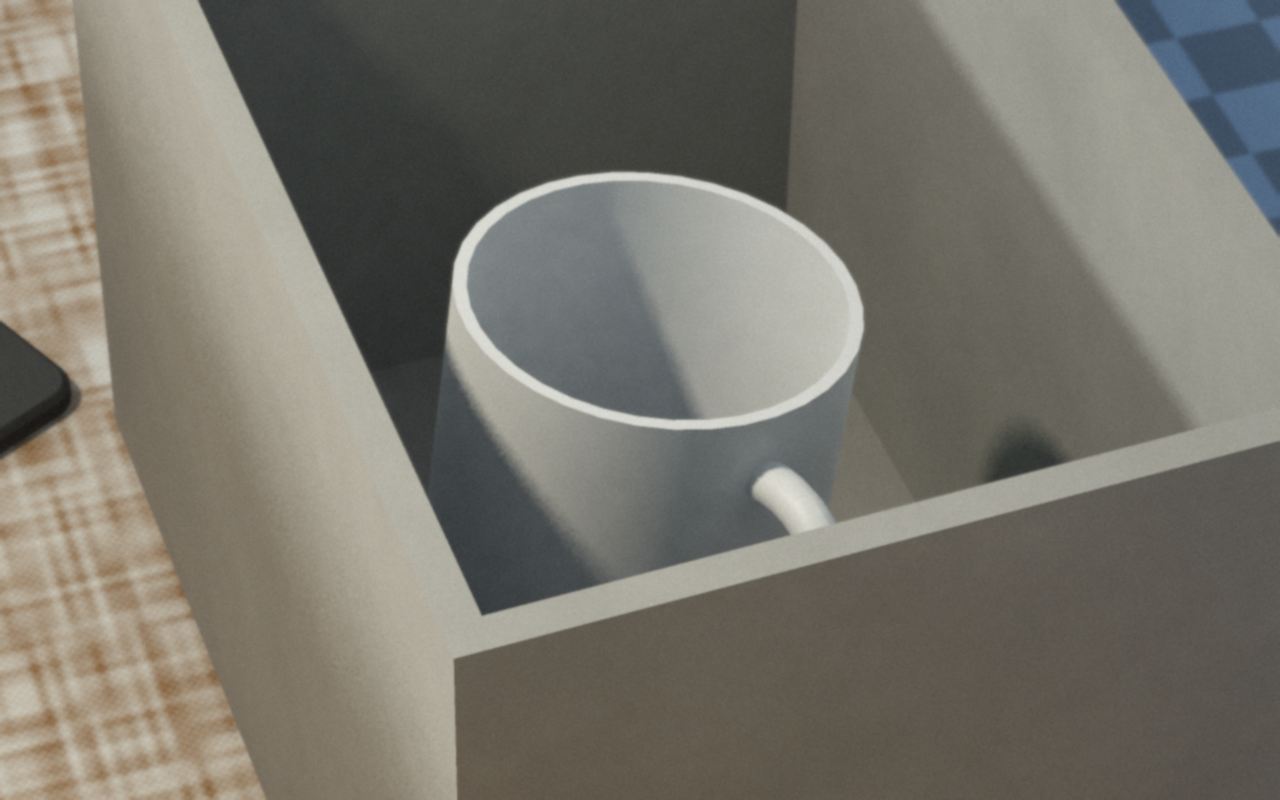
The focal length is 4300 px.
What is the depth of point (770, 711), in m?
0.86
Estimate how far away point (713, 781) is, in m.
0.87
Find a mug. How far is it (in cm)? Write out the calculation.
Location: (639, 342)
Edges: (436, 420), (862, 308)
Span in pixels = sqrt((862 - 436)**2 + (420 - 308)**2) = 440 px
Actual span ~ 9.8 cm
Depth = focal length * actual span / span in pixels = 4300 * 9.8 / 440 = 95.8 cm
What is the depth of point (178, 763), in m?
1.08
